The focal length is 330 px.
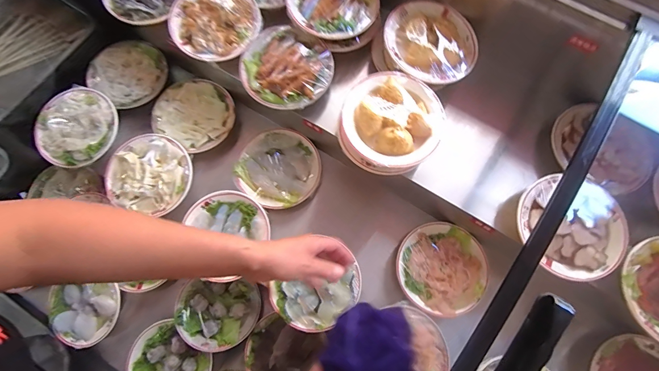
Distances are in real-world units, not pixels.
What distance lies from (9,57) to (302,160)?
625 millimetres

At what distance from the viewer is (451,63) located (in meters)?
0.53

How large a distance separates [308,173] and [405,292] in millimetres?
268

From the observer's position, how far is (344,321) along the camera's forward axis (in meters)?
0.38

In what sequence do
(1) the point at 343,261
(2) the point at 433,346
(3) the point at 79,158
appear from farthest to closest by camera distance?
(3) the point at 79,158 > (2) the point at 433,346 > (1) the point at 343,261

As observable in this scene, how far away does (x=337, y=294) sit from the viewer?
54.9 cm

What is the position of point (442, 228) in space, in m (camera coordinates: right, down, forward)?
(0.199, 0.075, 0.584)

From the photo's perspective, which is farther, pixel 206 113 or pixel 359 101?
pixel 206 113

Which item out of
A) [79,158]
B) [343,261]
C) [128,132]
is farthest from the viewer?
[128,132]

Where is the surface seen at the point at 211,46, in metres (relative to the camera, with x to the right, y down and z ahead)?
(-0.199, -0.233, 0.560)

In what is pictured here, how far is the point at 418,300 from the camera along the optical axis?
55.9 cm

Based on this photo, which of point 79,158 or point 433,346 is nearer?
point 433,346

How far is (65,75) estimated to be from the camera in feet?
2.17

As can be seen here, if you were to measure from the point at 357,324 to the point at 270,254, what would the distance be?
0.414 ft

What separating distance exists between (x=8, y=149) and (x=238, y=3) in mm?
567

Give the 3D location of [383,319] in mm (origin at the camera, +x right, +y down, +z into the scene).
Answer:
(62, 155, 385)

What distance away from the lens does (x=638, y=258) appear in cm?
47.4

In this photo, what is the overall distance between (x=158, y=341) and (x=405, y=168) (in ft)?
1.82

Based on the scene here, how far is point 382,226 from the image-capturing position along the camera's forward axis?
2.610ft

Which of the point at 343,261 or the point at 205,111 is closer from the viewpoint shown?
the point at 343,261

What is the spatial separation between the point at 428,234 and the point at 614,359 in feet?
1.13

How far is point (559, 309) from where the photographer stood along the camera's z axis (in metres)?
0.34

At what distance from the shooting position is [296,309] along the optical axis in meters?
0.55
